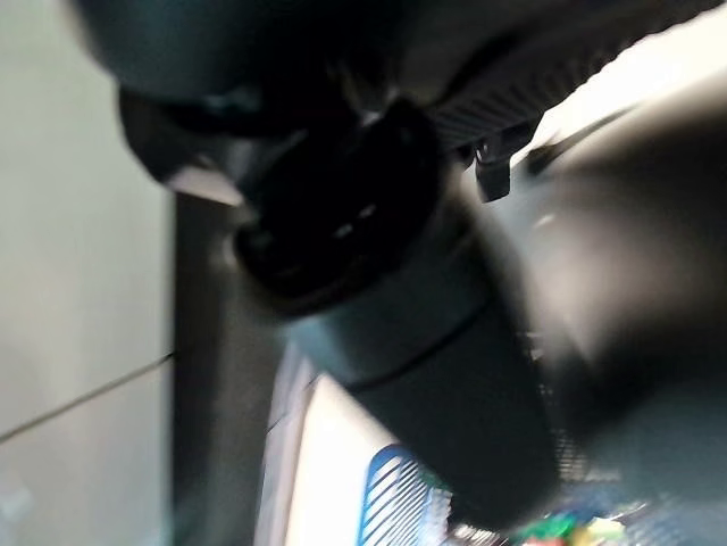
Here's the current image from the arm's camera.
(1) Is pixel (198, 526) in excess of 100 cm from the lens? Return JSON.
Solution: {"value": false}
